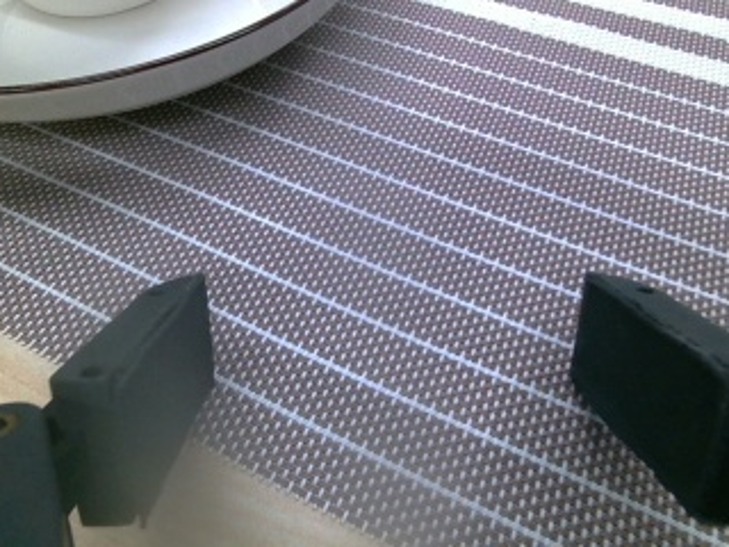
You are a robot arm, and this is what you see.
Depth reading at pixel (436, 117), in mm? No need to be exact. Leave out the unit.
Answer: 141
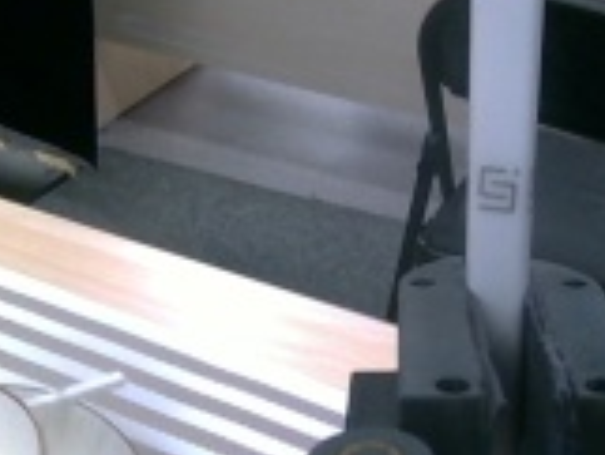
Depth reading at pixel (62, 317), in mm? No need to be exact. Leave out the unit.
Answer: 523
